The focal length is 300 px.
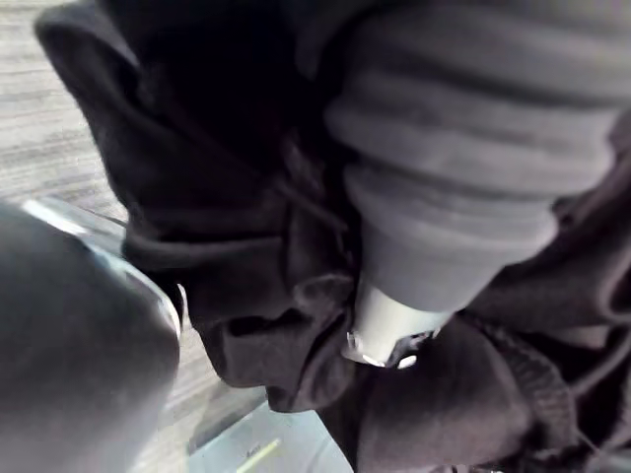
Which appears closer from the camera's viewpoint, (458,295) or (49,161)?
(458,295)

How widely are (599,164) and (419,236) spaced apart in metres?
0.033

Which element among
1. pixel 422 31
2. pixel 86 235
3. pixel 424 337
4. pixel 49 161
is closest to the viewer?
pixel 422 31

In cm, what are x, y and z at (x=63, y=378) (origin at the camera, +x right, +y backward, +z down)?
(-7.1, -8.3, 3.6)

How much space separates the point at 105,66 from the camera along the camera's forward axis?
74 mm

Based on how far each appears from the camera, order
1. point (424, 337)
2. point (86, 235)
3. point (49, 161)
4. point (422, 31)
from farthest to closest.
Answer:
1. point (49, 161)
2. point (86, 235)
3. point (424, 337)
4. point (422, 31)

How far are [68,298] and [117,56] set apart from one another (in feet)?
0.237

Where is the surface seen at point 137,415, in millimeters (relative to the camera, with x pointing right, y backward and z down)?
(-65, -107, 60)

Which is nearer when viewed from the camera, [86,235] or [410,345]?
[410,345]

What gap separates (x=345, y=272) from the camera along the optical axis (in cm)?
8.8

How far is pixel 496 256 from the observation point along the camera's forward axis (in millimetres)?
63

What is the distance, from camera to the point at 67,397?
0.083m

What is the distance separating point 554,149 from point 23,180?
2.198 ft

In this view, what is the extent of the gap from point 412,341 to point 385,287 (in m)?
0.025

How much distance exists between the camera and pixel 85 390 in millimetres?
88

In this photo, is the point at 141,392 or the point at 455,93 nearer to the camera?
the point at 455,93

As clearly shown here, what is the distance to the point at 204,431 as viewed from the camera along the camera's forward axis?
71.0 centimetres

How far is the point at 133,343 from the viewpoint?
10.6cm

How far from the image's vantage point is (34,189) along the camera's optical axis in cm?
47.9

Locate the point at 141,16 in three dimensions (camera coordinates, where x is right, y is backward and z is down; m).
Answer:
(-0.039, -0.065, -0.050)

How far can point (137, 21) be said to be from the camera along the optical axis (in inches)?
2.60
